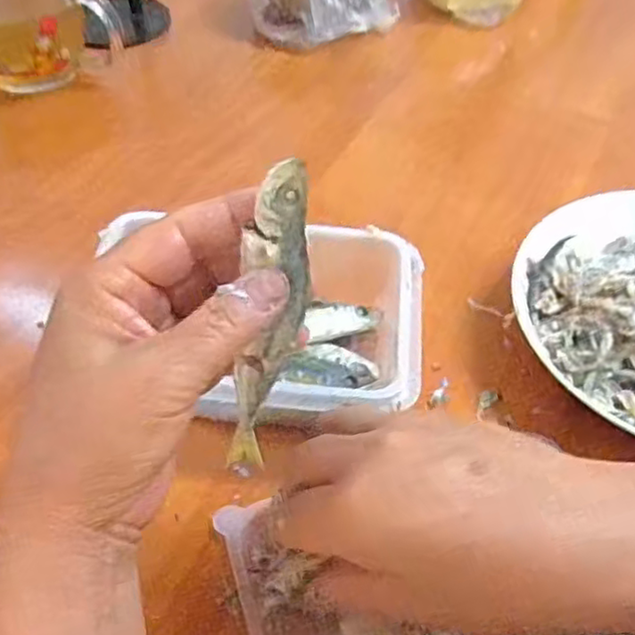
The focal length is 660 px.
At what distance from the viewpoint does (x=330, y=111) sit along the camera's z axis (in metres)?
0.607

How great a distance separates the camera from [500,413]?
1.227 ft

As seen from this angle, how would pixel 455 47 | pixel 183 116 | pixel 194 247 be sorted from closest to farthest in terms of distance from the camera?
pixel 194 247
pixel 183 116
pixel 455 47

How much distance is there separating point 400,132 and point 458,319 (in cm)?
22.3

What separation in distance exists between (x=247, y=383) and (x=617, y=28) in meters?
0.621

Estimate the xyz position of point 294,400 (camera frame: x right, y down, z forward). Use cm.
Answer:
(-1.1, 4.1, 31.8)

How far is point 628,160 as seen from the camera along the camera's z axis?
0.541m

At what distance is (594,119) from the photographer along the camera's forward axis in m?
0.582

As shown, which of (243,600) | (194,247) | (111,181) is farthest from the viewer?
(111,181)

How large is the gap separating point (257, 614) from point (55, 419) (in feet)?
0.467

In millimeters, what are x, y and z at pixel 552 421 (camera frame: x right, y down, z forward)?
(129, 58, 365)

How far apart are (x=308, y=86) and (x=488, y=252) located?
0.829 ft

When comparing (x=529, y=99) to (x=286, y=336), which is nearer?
(x=286, y=336)

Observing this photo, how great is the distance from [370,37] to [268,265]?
49.0cm

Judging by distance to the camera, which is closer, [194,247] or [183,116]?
[194,247]

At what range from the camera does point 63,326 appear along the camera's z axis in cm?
22.4

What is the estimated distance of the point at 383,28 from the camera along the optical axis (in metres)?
0.663

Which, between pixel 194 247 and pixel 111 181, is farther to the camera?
pixel 111 181

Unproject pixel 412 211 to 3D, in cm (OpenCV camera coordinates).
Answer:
(7.0, -7.6, 51.1)

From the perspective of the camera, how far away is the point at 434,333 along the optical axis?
1.367 ft

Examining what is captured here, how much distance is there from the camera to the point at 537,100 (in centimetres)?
61.4

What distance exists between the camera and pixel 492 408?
0.377 metres

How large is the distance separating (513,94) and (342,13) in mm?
167
